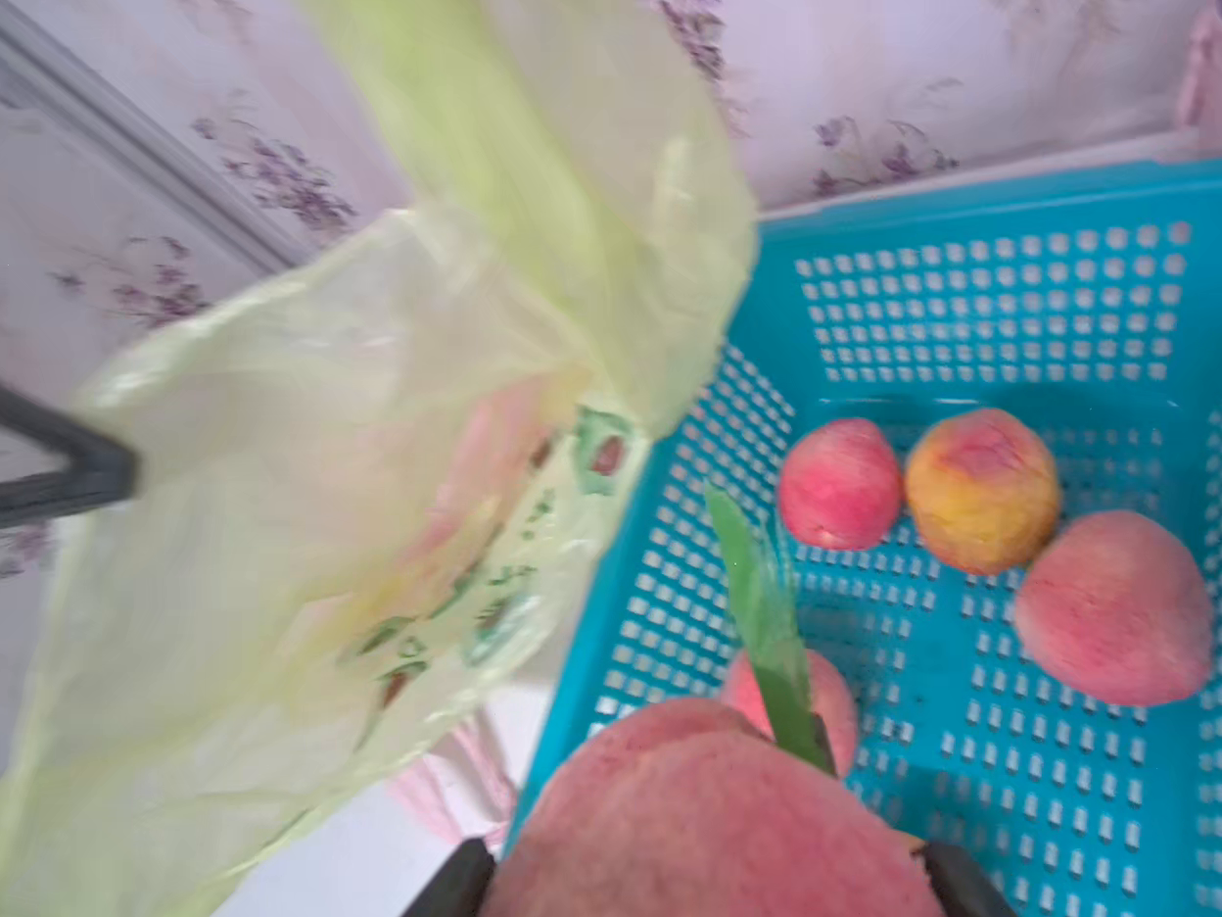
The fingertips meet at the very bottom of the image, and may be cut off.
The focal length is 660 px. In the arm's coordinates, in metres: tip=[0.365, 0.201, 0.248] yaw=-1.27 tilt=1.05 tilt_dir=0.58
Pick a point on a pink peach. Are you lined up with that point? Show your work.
Pink peach: pixel (1111, 611)
Where the gripper would land if lowered straight down: (708, 880)
Offset right in the image ~ 0.081 m
Offset up in the image ~ 0.086 m
Image right, in the arm's axes = (cos(yaw), sin(yaw)) = (cos(-1.27), sin(-1.27)) = (0.296, -0.955)
Image up, in the arm's axes = (-sin(yaw), cos(yaw)) = (0.955, 0.296)
Move = offset right * image right + offset up * image up = 0.081 * (0.296, -0.955) + 0.086 * (0.955, 0.296) = (0.106, -0.052) m
New position = tip + move = (0.365, 0.201) + (0.106, -0.052) = (0.471, 0.149) m
Distance to move = sqrt(0.106**2 + (-0.052)**2) = 0.118 m
Lined up (within 0.02 m)? 0.118 >= 0.02, so no
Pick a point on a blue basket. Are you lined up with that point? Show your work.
Blue basket: pixel (1157, 305)
Where the gripper would land if lowered straight down: (708, 880)
Offset right in the image ~ 0.132 m
Offset up in the image ~ 0.212 m
Image right, in the arm's axes = (cos(yaw), sin(yaw)) = (cos(-1.27), sin(-1.27)) = (0.296, -0.955)
Image up, in the arm's axes = (-sin(yaw), cos(yaw)) = (0.955, 0.296)
Move = offset right * image right + offset up * image up = 0.132 * (0.296, -0.955) + 0.212 * (0.955, 0.296) = (0.242, -0.063) m
New position = tip + move = (0.365, 0.201) + (0.242, -0.063) = (0.607, 0.138) m
Distance to move = sqrt(0.242**2 + (-0.063)**2) = 0.250 m
Lined up (within 0.02 m)? 0.250 >= 0.02, so no
